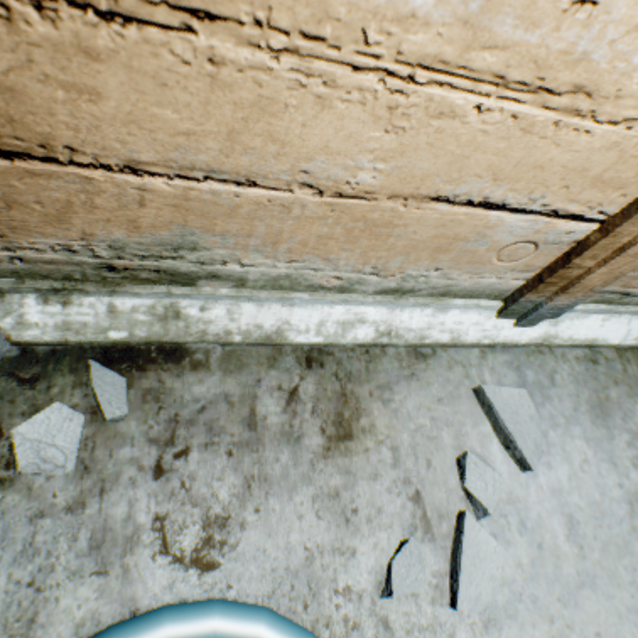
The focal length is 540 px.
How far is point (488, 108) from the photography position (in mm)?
933

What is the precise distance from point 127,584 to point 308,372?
2.16 feet

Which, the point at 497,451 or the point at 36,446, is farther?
the point at 497,451

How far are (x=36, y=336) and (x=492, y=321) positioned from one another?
4.39 ft

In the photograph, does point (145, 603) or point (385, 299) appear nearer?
point (145, 603)

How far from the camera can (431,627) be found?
4.74ft

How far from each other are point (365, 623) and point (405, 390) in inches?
23.8

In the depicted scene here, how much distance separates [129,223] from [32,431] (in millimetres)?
526

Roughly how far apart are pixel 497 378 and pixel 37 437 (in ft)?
4.41

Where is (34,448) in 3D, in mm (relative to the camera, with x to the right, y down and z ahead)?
(-627, 274, 1281)

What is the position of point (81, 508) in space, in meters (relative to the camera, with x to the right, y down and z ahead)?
(-0.52, 0.41, 1.30)

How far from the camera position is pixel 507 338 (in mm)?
1857

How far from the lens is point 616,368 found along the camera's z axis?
2040 mm

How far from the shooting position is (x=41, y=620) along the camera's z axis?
1205 millimetres

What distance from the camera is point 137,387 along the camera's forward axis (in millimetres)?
1443

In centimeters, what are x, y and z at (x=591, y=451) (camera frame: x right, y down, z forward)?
(91, 43, 184)

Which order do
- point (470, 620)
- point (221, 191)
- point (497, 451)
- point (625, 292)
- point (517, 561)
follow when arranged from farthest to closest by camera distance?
point (625, 292), point (497, 451), point (517, 561), point (470, 620), point (221, 191)

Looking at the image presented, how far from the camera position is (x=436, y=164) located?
42.0 inches

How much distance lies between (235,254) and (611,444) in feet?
4.78

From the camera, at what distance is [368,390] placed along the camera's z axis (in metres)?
1.66

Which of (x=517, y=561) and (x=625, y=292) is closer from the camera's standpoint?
(x=517, y=561)

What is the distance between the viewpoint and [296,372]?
5.26 feet

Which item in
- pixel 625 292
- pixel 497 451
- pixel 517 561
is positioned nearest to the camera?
pixel 517 561
